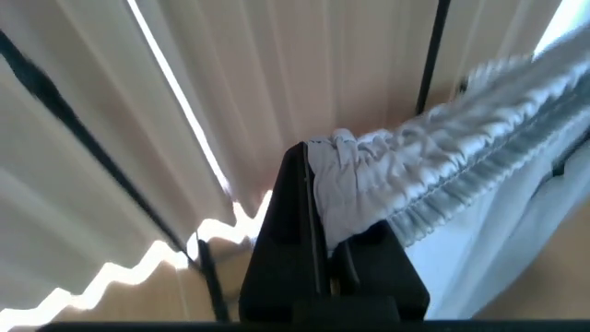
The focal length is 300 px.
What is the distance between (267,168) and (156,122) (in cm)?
39.0

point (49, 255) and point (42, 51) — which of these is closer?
point (42, 51)

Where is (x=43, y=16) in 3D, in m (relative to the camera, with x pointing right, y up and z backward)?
(-0.445, 0.264, -0.530)

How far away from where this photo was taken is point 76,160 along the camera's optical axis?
0.737 meters

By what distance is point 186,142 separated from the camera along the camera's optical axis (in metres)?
0.814

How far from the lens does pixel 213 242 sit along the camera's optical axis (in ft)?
3.625

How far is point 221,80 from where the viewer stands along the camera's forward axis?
0.742 meters

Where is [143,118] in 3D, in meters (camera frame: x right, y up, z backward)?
(-0.375, 0.115, -0.745)

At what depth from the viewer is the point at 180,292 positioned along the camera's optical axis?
3.265 ft

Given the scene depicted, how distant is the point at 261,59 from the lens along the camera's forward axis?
28.60 inches

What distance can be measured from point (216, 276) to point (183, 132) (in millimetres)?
519

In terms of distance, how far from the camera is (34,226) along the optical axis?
0.822 metres

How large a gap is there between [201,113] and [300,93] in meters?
0.283

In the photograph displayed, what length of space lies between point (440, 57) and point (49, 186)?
120.3 cm

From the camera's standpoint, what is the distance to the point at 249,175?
3.295 ft

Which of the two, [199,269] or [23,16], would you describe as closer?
[23,16]

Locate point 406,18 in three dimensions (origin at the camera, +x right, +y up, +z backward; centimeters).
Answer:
(31.3, 40.5, -83.1)

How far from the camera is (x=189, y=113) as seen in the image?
75.1cm

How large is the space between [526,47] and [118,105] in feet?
4.766

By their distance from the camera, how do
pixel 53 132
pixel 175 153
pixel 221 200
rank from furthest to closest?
pixel 221 200 → pixel 175 153 → pixel 53 132

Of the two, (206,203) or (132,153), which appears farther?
(206,203)

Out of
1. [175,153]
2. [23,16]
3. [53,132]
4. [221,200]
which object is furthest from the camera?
[221,200]

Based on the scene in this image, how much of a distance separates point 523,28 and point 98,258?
1.711 metres
